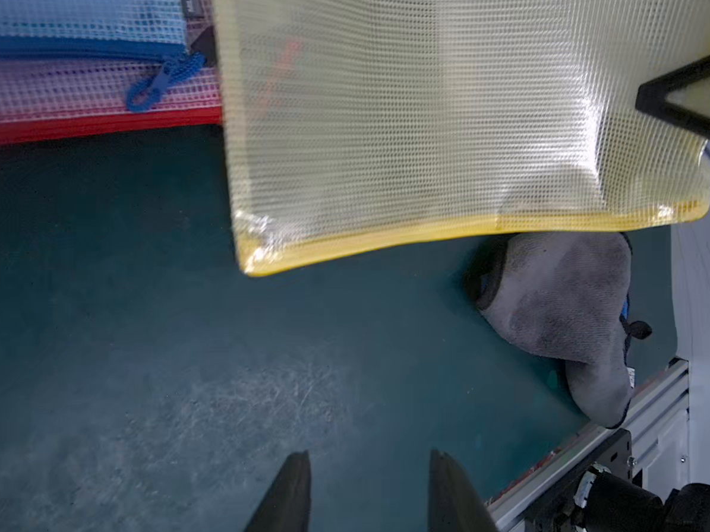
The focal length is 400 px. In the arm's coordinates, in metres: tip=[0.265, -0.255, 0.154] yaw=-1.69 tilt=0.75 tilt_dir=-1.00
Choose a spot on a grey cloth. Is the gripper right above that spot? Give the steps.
Grey cloth: pixel (549, 293)
Where the gripper would land: (220, 355)
Gap right in the image ≈ 0.257 m
Gap up in the image ≈ 0.018 m
Image right, in the arm's axes = (cos(yaw), sin(yaw)) = (cos(-1.69), sin(-1.69)) = (-0.119, -0.993)
Image up, in the arm's axes = (-sin(yaw), cos(yaw)) = (0.993, -0.119)
Move = gap right × image right + gap up × image up = 0.257 × (-0.119, -0.993) + 0.018 × (0.993, -0.119) = (-0.013, -0.257) m
New position = tip + move = (0.265, -0.255) + (-0.013, -0.257) = (0.252, -0.512) m
Distance to move = √((-0.013)² + (-0.257)²) = 0.257 m
Lined up (within 0.02 m)? 0.257 ≥ 0.02, so no
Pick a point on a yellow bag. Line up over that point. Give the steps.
Yellow bag: pixel (442, 48)
Where the gripper would land: (220, 355)
Gap right in the image ≈ 0.097 m
Gap up in the image ≈ 0.152 m
Image right, in the arm's axes = (cos(yaw), sin(yaw)) = (cos(-1.69), sin(-1.69)) = (-0.119, -0.993)
Image up, in the arm's axes = (-sin(yaw), cos(yaw)) = (0.993, -0.119)
Move = gap right × image right + gap up × image up = 0.097 × (-0.119, -0.993) + 0.152 × (0.993, -0.119) = (0.139, -0.114) m
New position = tip + move = (0.265, -0.255) + (0.139, -0.114) = (0.404, -0.369) m
Distance to move = √(0.139² + (-0.114)²) = 0.180 m
Lined up before the move (within 0.02 m)? 0.180 ≥ 0.02, so no
